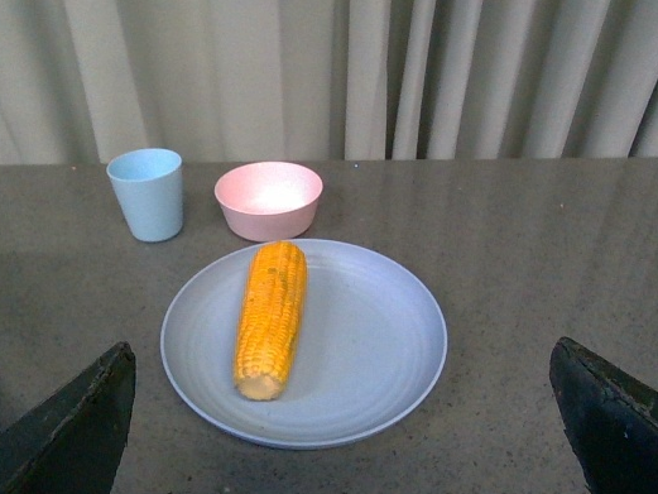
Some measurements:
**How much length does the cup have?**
10.6 cm

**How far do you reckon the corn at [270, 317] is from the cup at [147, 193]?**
21.2 cm

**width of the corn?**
4.7 cm

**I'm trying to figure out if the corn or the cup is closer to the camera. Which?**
the corn

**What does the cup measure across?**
6.6 cm

